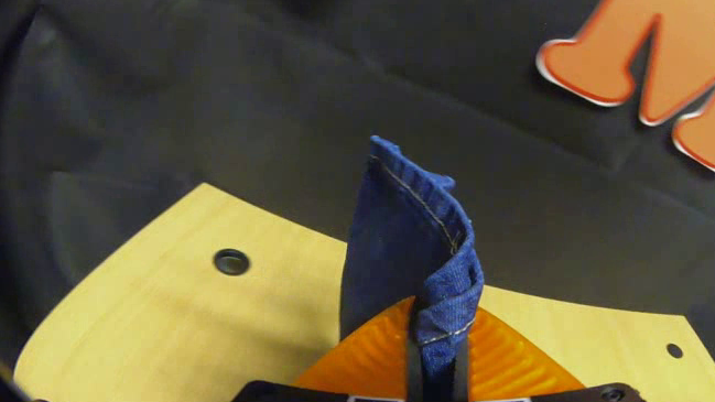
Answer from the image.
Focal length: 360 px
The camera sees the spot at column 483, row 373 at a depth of 0.09 m.
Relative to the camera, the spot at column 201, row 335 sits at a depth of 0.40 m.
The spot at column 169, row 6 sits 0.43 m from the camera.
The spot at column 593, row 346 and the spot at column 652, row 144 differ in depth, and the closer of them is the spot at column 652, row 144.
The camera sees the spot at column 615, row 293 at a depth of 0.62 m.
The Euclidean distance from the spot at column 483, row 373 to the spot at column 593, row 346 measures 0.63 m.
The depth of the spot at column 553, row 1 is 0.29 m.
